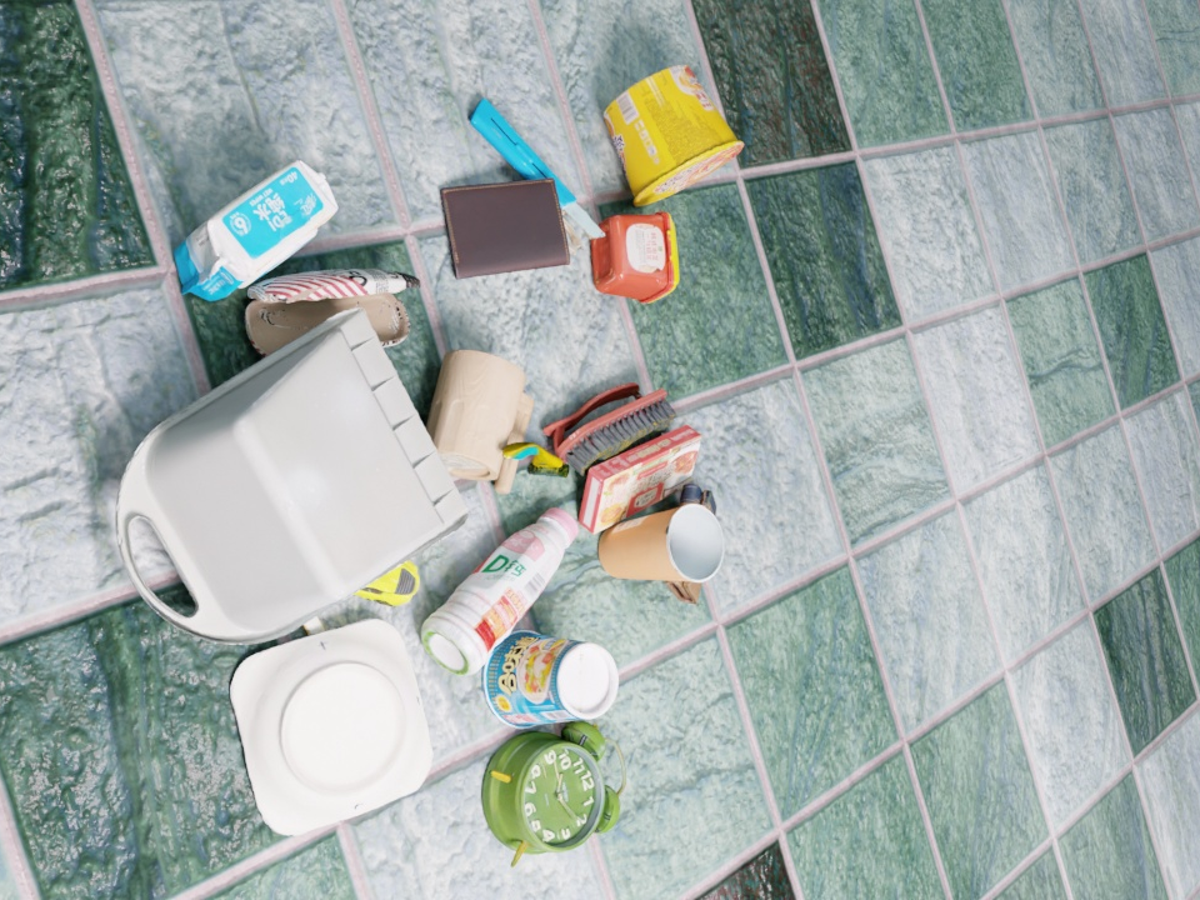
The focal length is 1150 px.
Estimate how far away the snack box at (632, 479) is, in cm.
122.2
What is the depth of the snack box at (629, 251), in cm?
125.6
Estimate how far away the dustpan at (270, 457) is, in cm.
96.8
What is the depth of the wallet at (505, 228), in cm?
117.0
